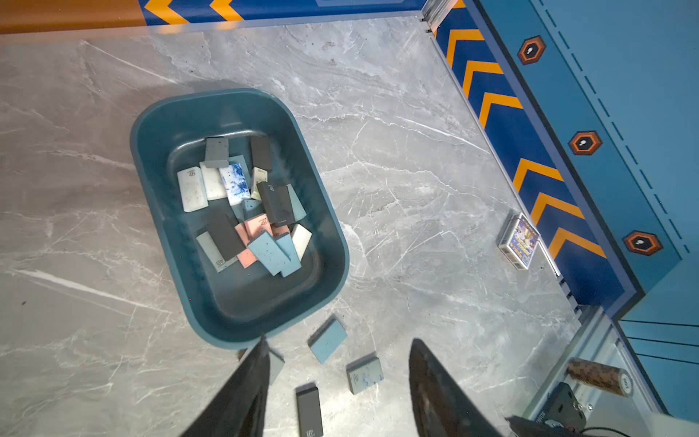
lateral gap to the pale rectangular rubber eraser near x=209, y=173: Left: 15.7 cm.
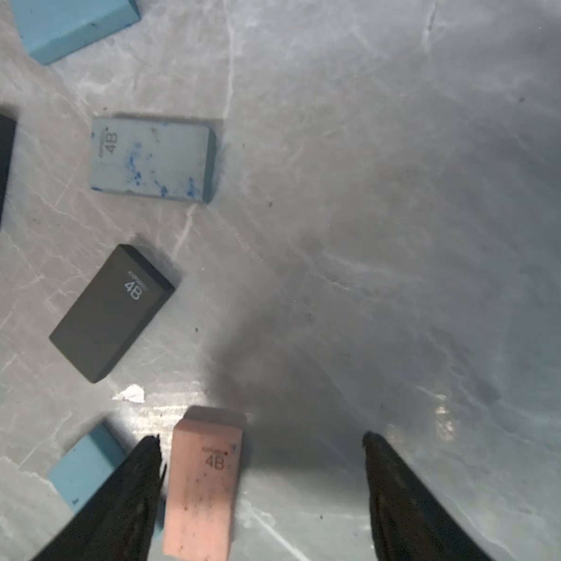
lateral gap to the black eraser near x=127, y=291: Left: 5.0 cm.
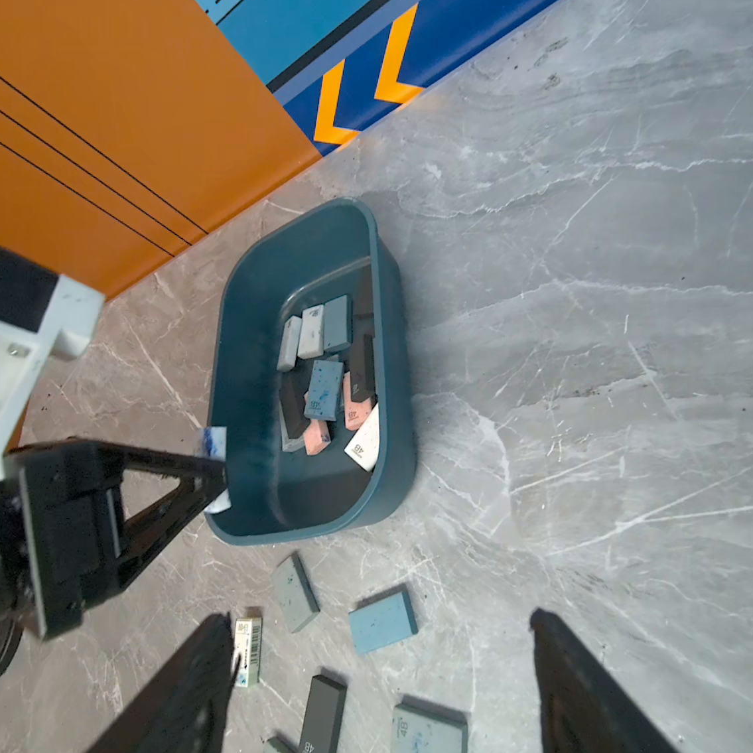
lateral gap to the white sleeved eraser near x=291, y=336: Left: 8.5 cm.
